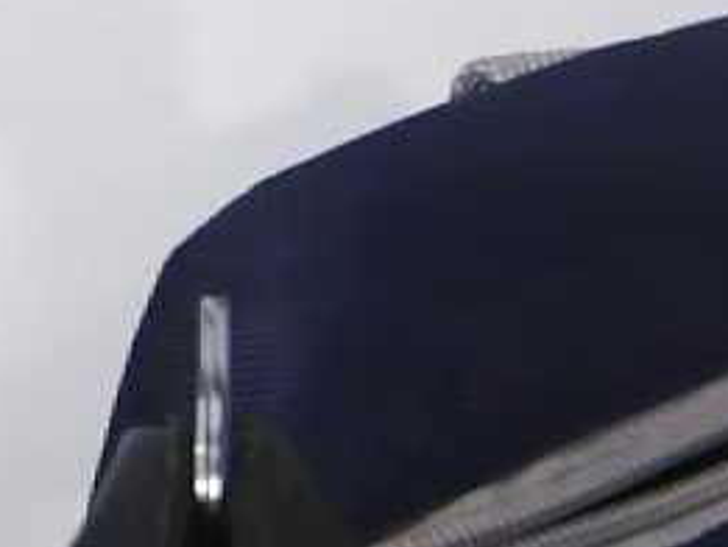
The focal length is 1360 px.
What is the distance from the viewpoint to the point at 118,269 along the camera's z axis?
1.635 ft

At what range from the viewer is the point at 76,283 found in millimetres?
494

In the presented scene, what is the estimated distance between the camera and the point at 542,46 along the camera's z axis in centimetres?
58.0

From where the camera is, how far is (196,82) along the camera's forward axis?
0.572 metres

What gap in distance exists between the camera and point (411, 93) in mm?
561

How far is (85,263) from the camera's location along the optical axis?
50.0 cm

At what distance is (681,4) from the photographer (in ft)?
1.951
